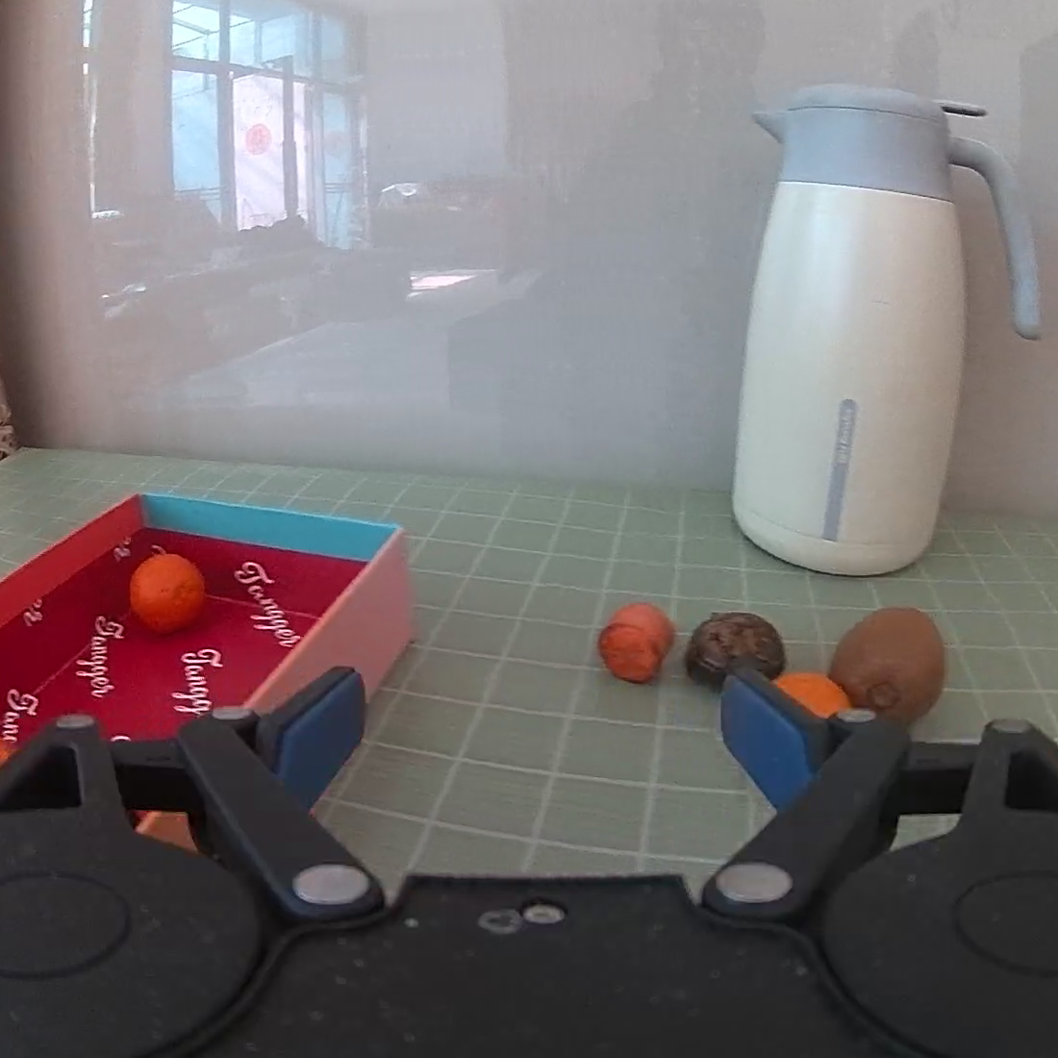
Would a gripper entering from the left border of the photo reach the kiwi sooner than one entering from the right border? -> no
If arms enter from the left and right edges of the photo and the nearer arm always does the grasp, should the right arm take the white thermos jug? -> yes
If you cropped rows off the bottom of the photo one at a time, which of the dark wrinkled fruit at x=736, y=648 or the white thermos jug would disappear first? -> the dark wrinkled fruit
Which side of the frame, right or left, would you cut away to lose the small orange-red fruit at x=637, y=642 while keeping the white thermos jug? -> left
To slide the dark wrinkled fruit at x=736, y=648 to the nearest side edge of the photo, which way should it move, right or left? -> right
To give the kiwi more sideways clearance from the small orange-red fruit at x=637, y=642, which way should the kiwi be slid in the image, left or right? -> right
